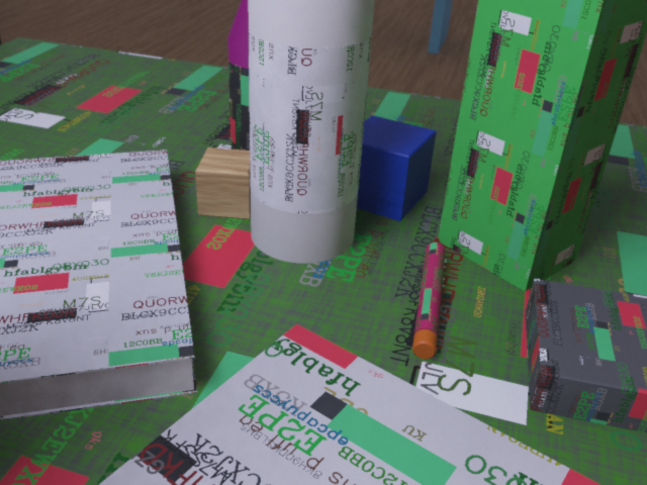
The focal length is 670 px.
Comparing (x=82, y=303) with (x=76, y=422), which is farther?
(x=82, y=303)

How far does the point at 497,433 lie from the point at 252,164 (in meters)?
0.229

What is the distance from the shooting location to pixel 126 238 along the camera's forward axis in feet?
1.417

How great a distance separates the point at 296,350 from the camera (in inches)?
15.36

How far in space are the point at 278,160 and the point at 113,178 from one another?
14.9 centimetres

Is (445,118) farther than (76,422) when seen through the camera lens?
Yes

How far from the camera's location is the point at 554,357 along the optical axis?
356mm

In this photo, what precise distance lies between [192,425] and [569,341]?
206 mm

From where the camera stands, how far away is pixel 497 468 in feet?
1.076

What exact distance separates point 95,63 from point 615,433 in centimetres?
68.6

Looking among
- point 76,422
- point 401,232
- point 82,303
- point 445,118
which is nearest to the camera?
point 76,422

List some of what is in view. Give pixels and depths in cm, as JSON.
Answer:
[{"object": "book", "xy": [33, 295], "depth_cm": 37.8}, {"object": "block", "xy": [223, 184], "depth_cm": 49.3}, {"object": "marker", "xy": [430, 301], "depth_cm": 41.4}, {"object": "box", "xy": [603, 359], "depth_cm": 35.7}]

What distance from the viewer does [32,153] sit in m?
0.586

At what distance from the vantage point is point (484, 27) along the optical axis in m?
0.405

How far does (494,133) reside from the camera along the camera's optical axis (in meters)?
0.425

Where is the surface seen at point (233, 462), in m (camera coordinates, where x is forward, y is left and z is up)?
(0.322, 0.044, -0.106)

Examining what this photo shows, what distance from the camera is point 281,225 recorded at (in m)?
0.451

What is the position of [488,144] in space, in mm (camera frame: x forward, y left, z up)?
(432, -105, 62)
